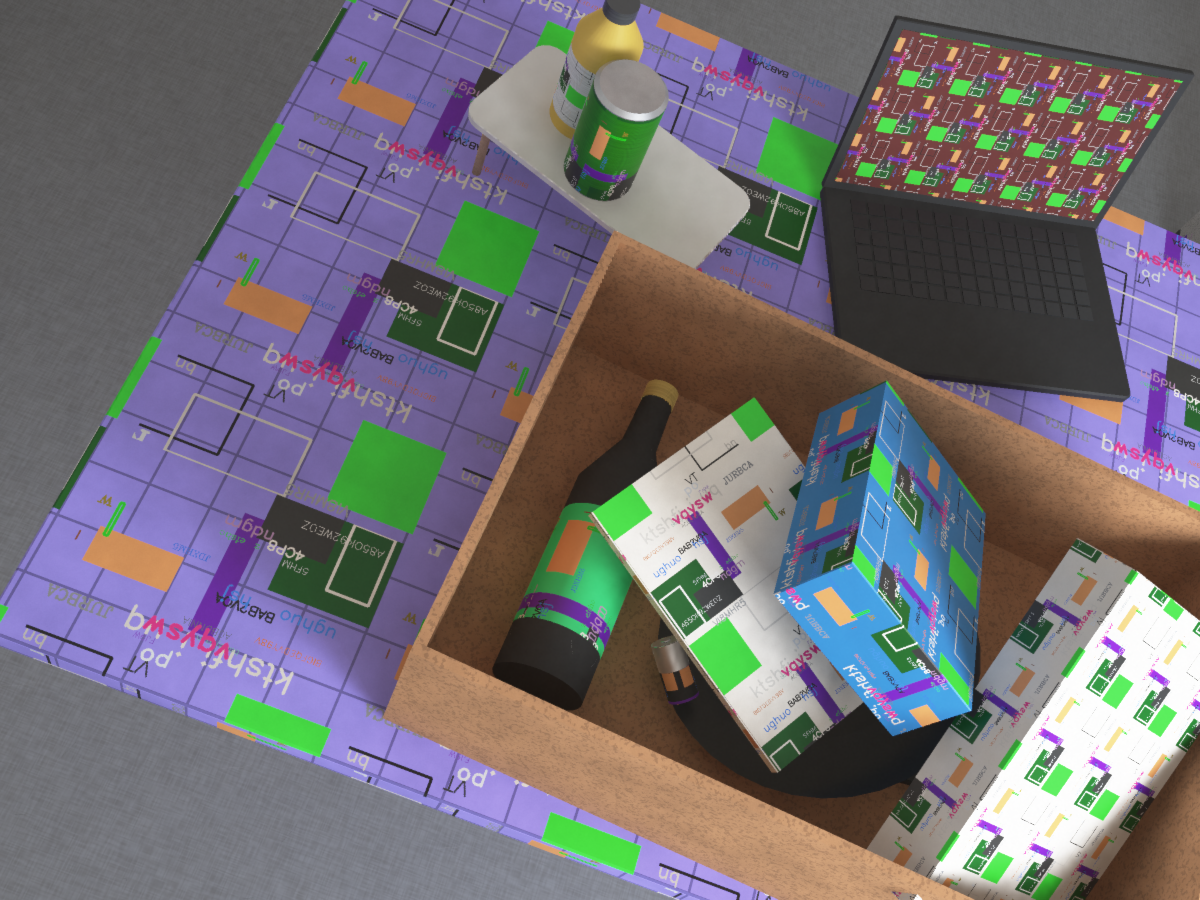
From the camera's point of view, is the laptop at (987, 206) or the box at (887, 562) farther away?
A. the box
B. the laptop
B. the laptop
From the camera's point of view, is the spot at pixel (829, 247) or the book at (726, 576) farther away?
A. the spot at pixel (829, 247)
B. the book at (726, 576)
A. the spot at pixel (829, 247)
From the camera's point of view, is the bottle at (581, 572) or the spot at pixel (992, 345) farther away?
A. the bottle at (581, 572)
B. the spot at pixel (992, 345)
B. the spot at pixel (992, 345)
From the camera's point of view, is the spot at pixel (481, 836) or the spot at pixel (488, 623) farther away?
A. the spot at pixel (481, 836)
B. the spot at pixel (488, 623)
A. the spot at pixel (481, 836)
